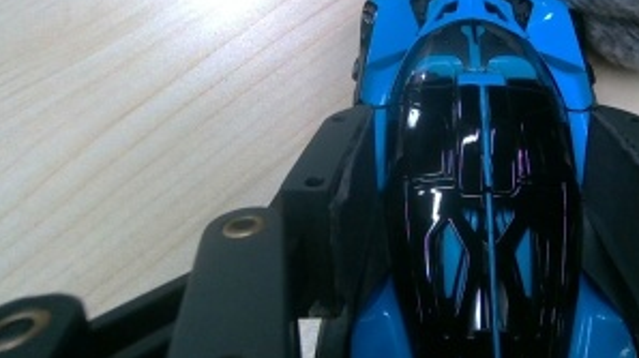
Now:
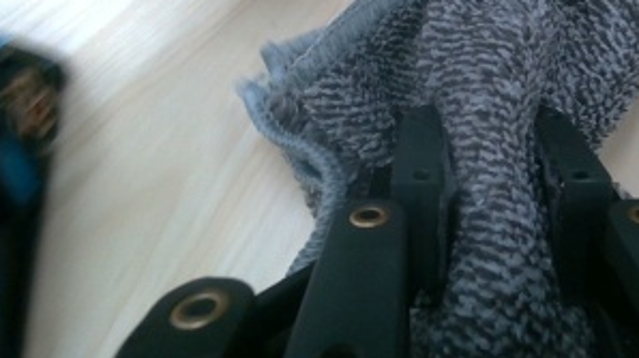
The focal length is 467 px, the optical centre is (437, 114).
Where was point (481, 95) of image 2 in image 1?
out of view
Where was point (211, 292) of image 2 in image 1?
on the gripper
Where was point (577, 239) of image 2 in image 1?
on the gripper
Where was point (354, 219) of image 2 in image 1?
on the gripper
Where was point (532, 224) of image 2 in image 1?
moved
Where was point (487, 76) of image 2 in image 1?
out of view
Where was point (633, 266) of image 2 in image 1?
on the gripper
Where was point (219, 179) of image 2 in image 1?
out of view
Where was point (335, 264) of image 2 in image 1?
on the gripper
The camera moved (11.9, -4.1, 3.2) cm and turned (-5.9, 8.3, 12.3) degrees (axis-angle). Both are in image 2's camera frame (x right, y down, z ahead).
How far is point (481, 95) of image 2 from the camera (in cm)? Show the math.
Same point in image 1: out of view, so can't triangulate
Depth by eye ~ 8.1 cm
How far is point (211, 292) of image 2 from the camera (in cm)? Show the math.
Same point in image 1: it moves with the camera, so can't triangulate
Depth by eye ~ 5.7 cm
